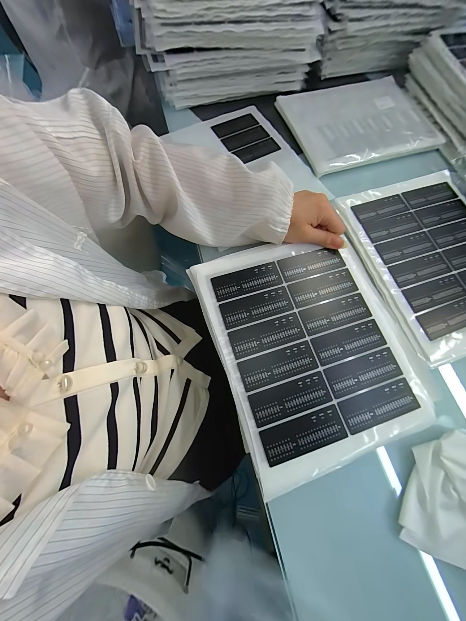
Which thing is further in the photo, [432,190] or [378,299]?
[432,190]

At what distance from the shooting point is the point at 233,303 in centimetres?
28.8

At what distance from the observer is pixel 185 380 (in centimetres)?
35.1

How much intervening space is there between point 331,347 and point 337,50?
0.612m

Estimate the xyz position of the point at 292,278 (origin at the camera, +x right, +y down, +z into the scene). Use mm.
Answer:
(82, -44, 301)

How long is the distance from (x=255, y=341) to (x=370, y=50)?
65.9cm

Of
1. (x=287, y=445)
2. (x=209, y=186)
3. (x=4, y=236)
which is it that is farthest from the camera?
(x=209, y=186)

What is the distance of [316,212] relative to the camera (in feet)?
0.953

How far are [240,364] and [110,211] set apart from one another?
0.267 meters

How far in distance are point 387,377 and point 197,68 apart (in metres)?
0.586

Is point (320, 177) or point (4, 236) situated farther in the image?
point (320, 177)

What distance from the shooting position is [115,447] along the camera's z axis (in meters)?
0.213

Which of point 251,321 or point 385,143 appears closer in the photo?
point 251,321

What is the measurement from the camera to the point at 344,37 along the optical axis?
1.383 feet

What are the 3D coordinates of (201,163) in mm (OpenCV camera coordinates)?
(-42, -197, 293)

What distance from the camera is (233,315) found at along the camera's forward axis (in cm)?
28.2

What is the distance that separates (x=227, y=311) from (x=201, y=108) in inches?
17.90

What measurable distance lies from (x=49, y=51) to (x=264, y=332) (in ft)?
3.667

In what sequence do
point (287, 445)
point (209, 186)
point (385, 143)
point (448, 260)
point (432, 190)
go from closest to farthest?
point (287, 445) → point (209, 186) → point (448, 260) → point (432, 190) → point (385, 143)

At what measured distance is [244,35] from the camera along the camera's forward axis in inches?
13.99

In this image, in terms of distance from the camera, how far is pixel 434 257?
326 millimetres

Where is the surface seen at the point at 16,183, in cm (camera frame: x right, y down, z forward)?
(-18.9, -11.1, 19.0)

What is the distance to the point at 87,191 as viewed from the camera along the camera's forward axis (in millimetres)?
251
